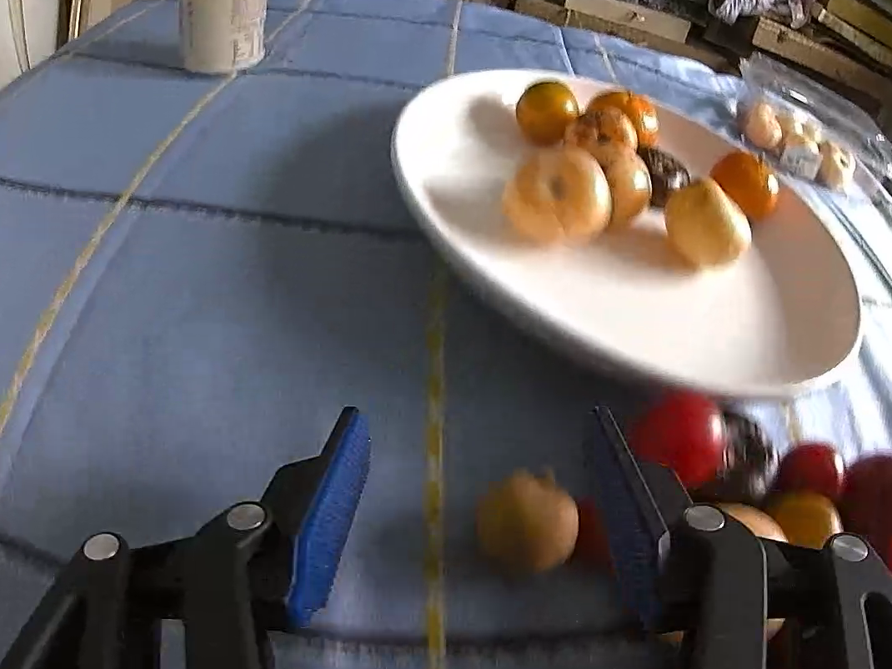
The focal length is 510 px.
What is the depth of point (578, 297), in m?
0.212
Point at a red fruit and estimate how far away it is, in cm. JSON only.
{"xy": [681, 434], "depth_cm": 13.6}
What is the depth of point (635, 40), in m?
1.189
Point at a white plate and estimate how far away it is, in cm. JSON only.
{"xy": [769, 324], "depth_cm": 22.7}
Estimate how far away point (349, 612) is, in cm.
11.6
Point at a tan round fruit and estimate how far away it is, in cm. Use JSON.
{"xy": [556, 197], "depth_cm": 20.8}
